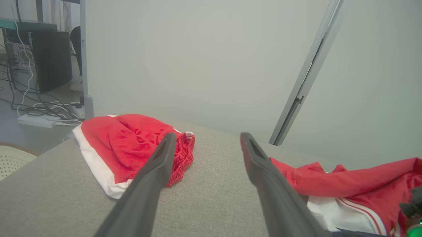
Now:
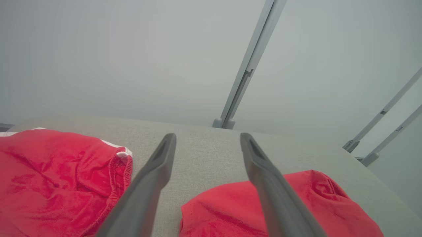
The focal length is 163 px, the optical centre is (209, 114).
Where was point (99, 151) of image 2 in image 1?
[171, 133]
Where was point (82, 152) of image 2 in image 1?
[161, 130]
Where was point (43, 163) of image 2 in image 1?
[137, 129]
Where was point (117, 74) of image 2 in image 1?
[185, 95]
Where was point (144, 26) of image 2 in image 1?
[211, 59]
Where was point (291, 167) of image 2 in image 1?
hidden
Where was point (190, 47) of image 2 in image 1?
[245, 75]
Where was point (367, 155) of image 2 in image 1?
out of view
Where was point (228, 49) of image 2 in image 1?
[279, 77]
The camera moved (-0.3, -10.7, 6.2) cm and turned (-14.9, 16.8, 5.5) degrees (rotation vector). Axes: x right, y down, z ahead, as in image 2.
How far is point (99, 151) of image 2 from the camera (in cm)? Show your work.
In image 1: (171, 133)
Lens distortion: small
Corrected for the turn = (171, 133) rotated by (14.9, -16.8, -5.5) degrees = (115, 96)
Disparity in y = 96 − 151 = -55 px
Pixels from centre = 96 − 114 = -18 px
Depth = (focal length × move down − pixels from centre × move ahead) / disparity = (163 × (-10.7) − (-18) × 6.2) / (-55) = (-1744.1 − (-111.6)) / (-55) = -1632.5 / (-55) = 29.7 cm
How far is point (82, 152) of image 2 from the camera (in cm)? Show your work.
In image 1: (161, 130)
Lens distortion: small
Corrected for the turn = (161, 130) rotated by (14.9, -16.8, -5.5) degrees = (102, 94)
Disparity in y = 94 − 152 = -58 px
Pixels from centre = 94 − 114 = -20 px
Depth = (focal length × move down − pixels from centre × move ahead) / disparity = (163 × (-10.7) − (-20) × 6.2) / (-58) = (-1744.1 − (-124)) / (-58) = -1620.1 / (-58) = 27.9 cm
